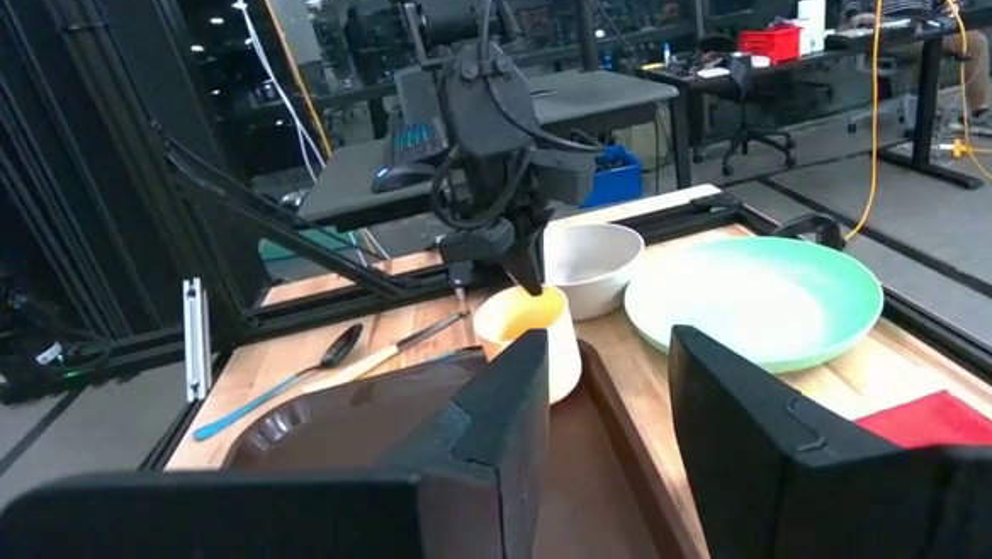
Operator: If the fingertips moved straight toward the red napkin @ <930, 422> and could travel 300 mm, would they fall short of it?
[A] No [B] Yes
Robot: B
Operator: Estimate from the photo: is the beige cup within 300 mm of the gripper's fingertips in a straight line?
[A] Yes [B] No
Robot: B
